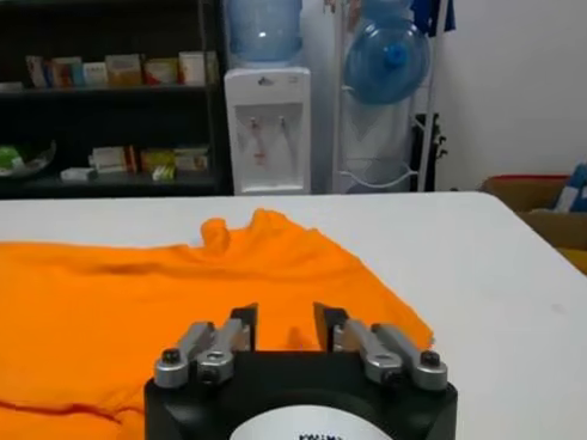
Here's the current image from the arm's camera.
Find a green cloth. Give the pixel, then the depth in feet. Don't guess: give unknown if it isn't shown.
unknown

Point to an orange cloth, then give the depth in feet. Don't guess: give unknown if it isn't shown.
column 122, row 305, 1.2 feet

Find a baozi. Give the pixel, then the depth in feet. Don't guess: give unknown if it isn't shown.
unknown

